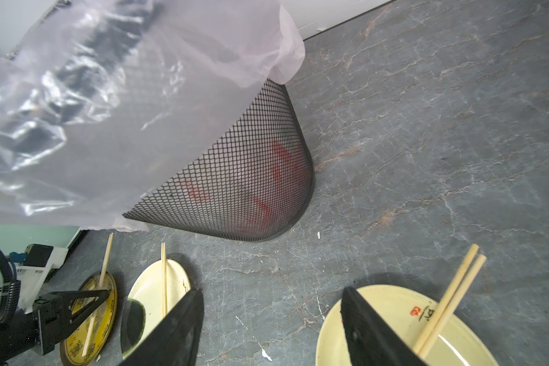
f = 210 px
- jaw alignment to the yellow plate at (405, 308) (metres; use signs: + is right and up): [0.132, -0.111]
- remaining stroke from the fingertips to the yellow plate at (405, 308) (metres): 0.069
